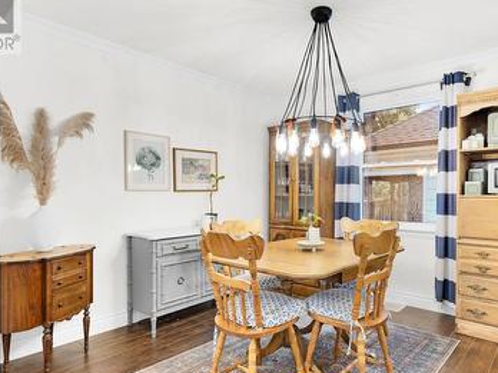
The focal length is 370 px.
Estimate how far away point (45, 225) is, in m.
2.584
